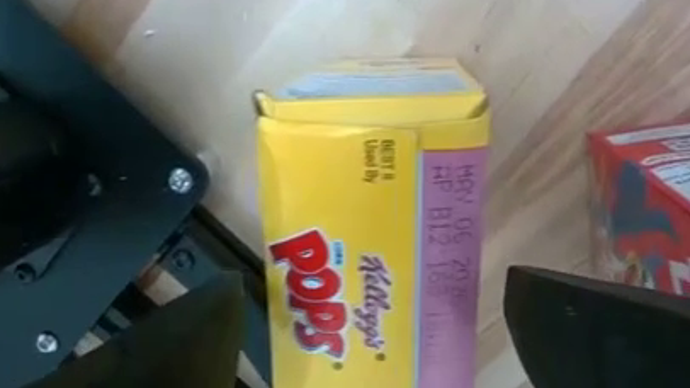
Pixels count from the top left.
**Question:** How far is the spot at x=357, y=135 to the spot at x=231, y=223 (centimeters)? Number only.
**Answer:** 15.6

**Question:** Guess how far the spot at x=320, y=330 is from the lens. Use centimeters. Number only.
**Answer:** 10.5

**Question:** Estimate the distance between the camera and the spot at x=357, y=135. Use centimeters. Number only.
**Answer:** 9.2

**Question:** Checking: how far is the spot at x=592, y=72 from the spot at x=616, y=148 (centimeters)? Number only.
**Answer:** 3.4

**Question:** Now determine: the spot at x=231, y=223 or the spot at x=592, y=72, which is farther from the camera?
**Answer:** spot at x=231, y=223

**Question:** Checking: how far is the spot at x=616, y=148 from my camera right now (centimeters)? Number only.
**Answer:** 18.0

